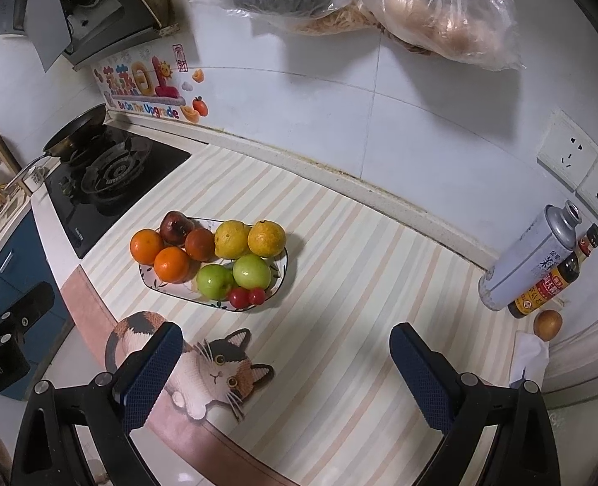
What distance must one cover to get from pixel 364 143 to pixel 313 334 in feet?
1.076

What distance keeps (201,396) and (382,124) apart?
0.501m

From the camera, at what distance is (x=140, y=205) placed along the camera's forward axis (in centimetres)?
52.8

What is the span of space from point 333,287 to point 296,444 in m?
0.250

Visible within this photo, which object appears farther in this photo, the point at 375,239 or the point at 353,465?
the point at 375,239

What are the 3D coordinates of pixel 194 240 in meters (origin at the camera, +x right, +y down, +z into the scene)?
(-0.170, -0.005, 0.394)

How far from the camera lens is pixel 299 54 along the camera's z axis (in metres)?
0.337

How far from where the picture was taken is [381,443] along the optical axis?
0.264 m

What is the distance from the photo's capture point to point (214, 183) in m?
0.554

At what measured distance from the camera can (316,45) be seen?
12.22 inches

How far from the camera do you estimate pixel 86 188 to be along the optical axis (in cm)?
52.1

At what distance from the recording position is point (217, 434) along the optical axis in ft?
0.898

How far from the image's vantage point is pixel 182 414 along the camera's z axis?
0.941 ft

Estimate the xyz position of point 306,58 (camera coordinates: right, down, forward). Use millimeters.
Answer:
(16, -301, 339)

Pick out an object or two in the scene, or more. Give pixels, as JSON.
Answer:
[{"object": "bottles", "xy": [534, 261]}]

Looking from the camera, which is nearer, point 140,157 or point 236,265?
point 236,265

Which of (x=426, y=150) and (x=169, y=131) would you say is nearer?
(x=426, y=150)

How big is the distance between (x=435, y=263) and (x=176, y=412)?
504mm
